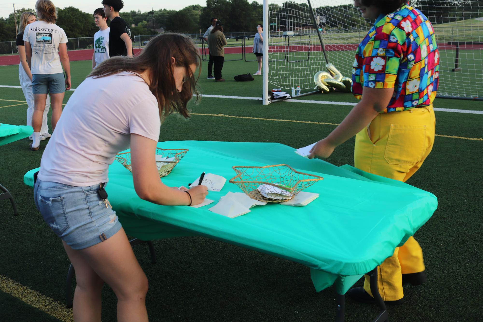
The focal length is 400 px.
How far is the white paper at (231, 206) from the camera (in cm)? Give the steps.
Opposite edges: (208, 209), (250, 211)
Physical size ≈ 15.6 cm
Size in the image = √((250 − 208)² + (211 − 209)²) = 42 px
Distance = focal length × physical size / size in the image = 400 × 15.6 / 42 = 148.6 cm
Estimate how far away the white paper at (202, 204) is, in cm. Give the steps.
Opposite edges: (191, 206), (212, 200)
Physical size ≈ 9.0 cm
Size in the image = √((212 − 191)² + (206 − 200)²) = 22 px
Distance = focal length × physical size / size in the image = 400 × 9.0 / 22 = 163.6 cm
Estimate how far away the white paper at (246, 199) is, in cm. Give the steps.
Opposite edges: (221, 197), (267, 203)
Physical size ≈ 18.2 cm
Size in the image = √((267 − 221)² + (203 − 197)²) = 46 px
Distance = focal length × physical size / size in the image = 400 × 18.2 / 46 = 158.3 cm
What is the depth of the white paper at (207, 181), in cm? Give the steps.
Opposite edges: (189, 186), (226, 179)
Physical size ≈ 17.1 cm
Size in the image = √((226 − 189)² + (186 − 179)²) = 38 px
Distance = focal length × physical size / size in the image = 400 × 17.1 / 38 = 180.0 cm
